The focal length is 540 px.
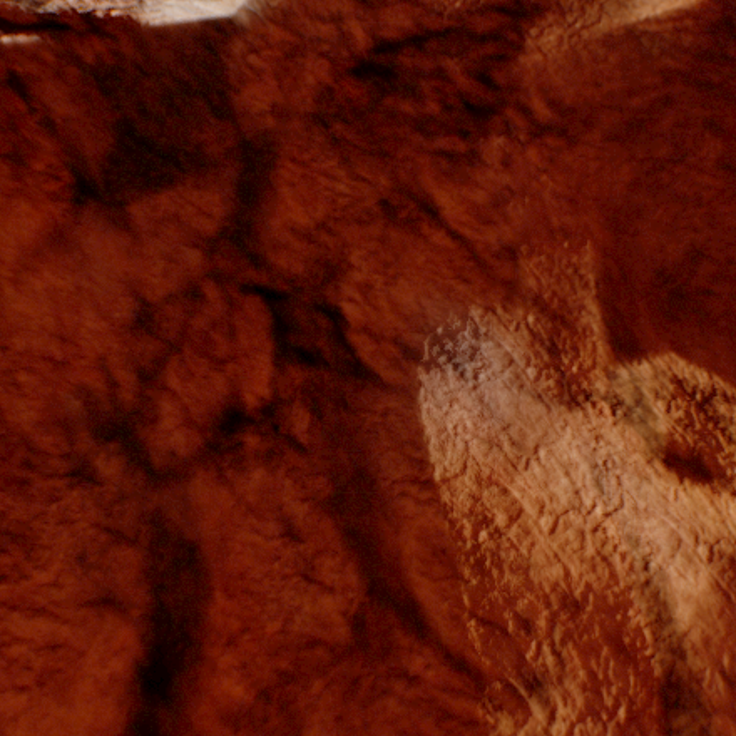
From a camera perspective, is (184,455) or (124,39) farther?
(124,39)

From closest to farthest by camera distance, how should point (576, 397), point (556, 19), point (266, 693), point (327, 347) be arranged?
point (266, 693), point (327, 347), point (576, 397), point (556, 19)

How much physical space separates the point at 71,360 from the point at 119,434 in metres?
0.38

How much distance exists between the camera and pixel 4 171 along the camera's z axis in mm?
2370

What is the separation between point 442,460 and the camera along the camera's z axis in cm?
281

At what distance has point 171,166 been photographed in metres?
2.99

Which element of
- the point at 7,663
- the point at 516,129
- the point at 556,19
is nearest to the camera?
the point at 7,663

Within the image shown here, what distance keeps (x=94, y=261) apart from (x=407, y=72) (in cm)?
264

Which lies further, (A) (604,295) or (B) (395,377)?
(A) (604,295)

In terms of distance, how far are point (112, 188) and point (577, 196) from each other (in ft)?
9.93

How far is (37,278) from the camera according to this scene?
2.29 metres

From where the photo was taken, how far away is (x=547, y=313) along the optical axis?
350cm

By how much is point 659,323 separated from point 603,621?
7.05ft

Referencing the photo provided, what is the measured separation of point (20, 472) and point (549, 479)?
8.13 feet

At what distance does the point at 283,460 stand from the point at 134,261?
1.23 metres

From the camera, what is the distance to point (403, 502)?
268cm

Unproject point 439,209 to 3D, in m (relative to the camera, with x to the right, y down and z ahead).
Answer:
(0.46, -1.01, 3.60)

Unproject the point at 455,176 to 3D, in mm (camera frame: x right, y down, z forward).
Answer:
(583, -1269, 3729)

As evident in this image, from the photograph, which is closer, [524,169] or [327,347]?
[327,347]

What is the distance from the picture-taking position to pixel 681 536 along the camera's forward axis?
113 inches

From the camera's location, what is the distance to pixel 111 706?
1.82m

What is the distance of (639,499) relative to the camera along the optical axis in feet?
9.67

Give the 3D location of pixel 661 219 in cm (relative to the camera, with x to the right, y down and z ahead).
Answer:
(211, -105, 404)
